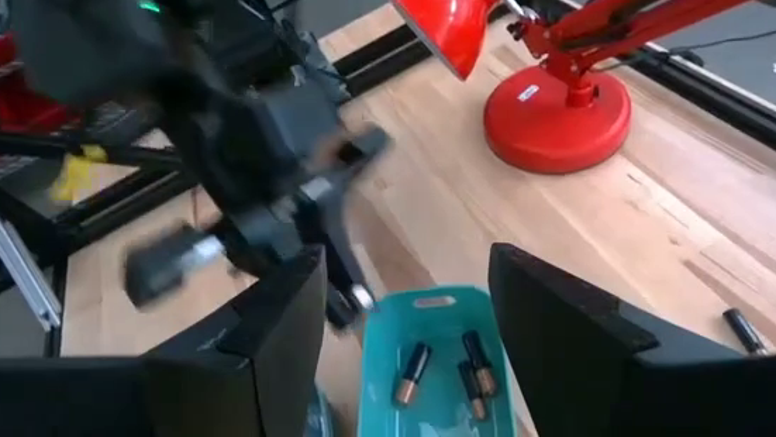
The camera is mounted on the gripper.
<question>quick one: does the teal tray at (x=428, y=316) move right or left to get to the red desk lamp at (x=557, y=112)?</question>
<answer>Right</answer>
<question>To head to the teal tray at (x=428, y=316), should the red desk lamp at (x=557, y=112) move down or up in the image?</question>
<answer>Down</answer>
